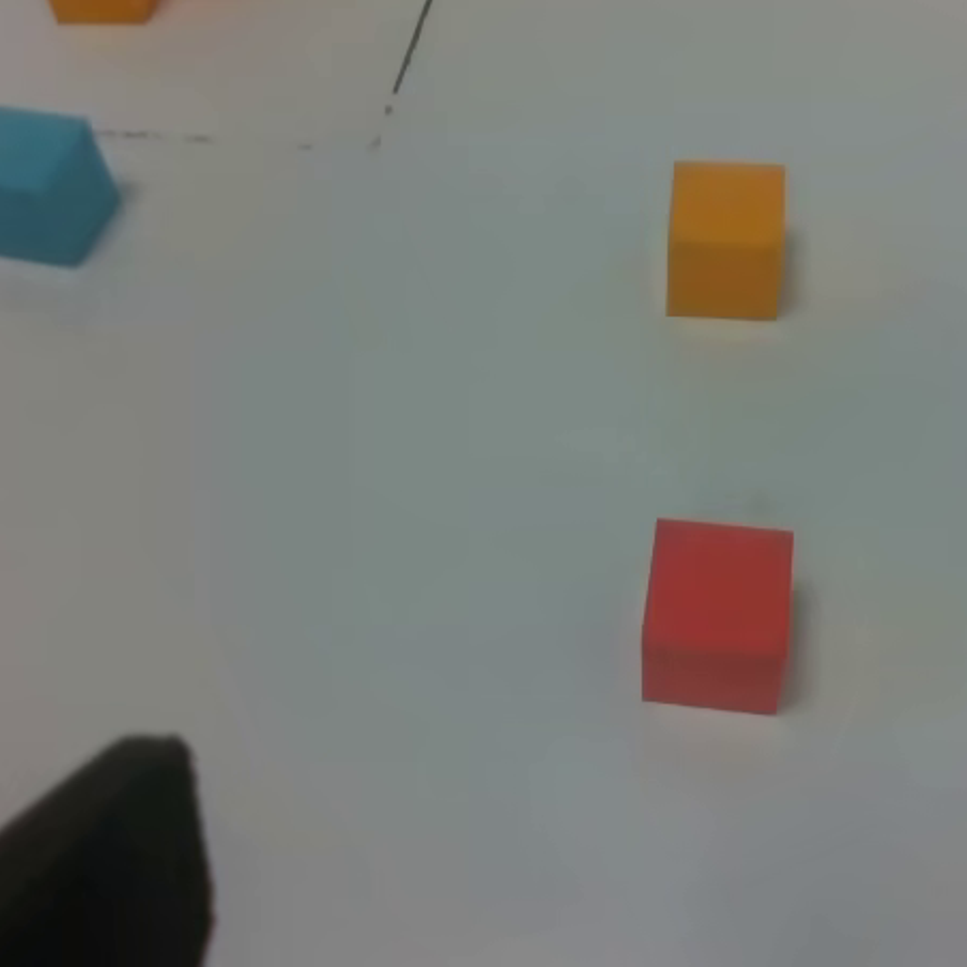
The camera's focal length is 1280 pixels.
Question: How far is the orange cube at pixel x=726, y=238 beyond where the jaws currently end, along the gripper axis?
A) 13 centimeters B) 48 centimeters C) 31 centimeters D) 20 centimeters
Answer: C)

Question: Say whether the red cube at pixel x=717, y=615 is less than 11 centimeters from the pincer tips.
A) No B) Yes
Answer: A)

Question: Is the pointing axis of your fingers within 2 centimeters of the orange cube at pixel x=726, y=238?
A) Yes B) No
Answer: B)

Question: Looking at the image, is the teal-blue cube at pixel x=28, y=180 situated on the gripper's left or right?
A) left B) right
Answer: A)

